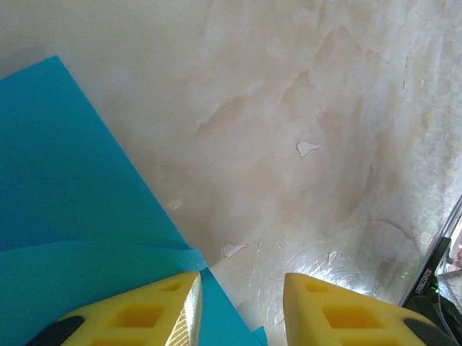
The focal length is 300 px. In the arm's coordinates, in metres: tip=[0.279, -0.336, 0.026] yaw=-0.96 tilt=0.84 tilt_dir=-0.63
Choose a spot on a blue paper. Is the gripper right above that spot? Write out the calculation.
Blue paper: pixel (69, 198)
Going straight down, the gripper lands at: (217, 273)
Offset right in the picture ≈ -0.043 m
Offset up in the picture ≈ 0.035 m
Picture right, in the arm's axes = (cos(yaw), sin(yaw)) = (cos(-0.96), sin(-0.96)) = (0.574, -0.819)
Picture up, in the arm's axes = (-sin(yaw), cos(yaw)) = (0.819, 0.574)
Move = offset right * picture right + offset up * picture up = -0.043 * (0.574, -0.819) + 0.035 * (0.819, 0.574) = (0.004, 0.055) m
Goal = tip + move = (0.279, -0.336) + (0.004, 0.055) = (0.283, -0.281) m
Distance to move = sqrt(0.004^2 + 0.055^2) = 0.055 m
Lined up (within 0.02 m)? 0.055 >= 0.02, so no
